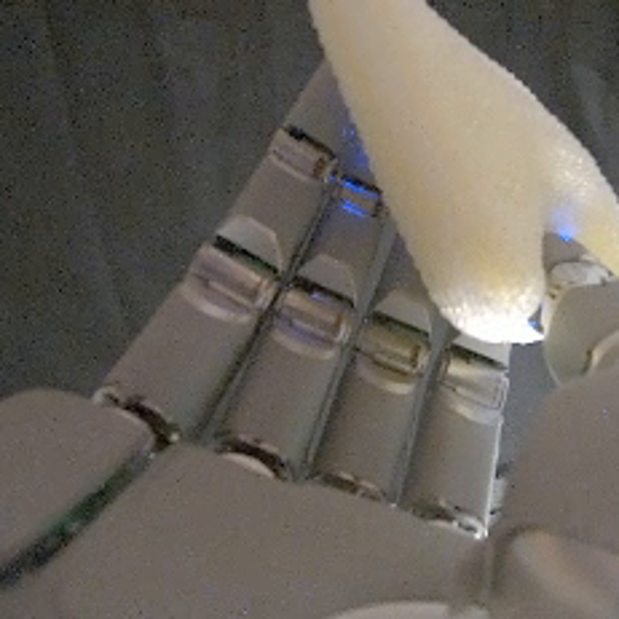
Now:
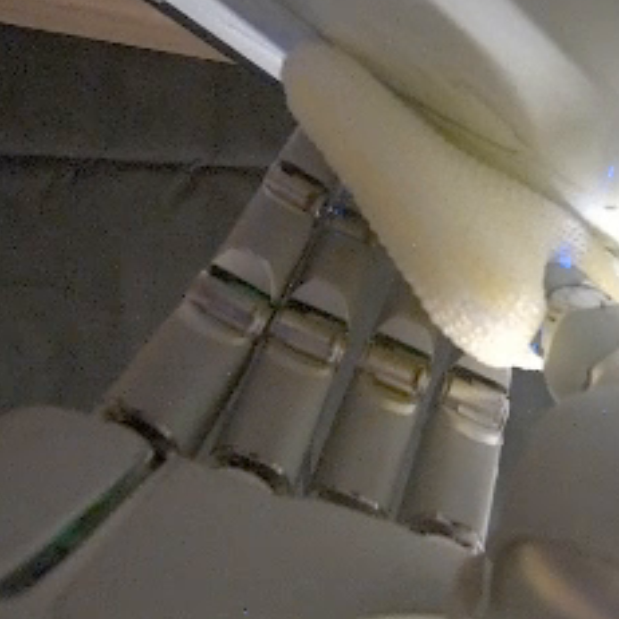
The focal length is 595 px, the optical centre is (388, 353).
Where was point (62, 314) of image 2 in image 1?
[230, 42]
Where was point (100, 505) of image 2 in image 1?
on the gripper
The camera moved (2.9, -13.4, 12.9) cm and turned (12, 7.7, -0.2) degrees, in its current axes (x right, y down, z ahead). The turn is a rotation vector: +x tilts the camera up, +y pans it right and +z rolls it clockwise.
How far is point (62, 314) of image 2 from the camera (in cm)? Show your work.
In image 1: (230, 42)
Lens distortion: small, but non-square pixels can throw off triangulation
Depth ≈ 50.0 cm
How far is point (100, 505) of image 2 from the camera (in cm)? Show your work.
In image 1: it moves with the camera, so can't triangulate
Depth ≈ 6.4 cm
